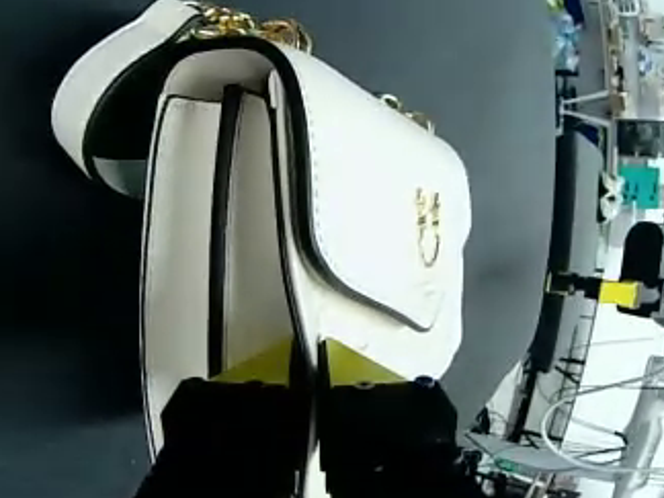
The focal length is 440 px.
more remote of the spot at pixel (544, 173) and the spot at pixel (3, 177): spot at pixel (544, 173)
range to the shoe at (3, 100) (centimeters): No shoe in view.
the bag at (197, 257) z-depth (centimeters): 12
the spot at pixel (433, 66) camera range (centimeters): 31
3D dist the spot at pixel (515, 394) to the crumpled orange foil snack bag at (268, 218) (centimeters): Not in view.
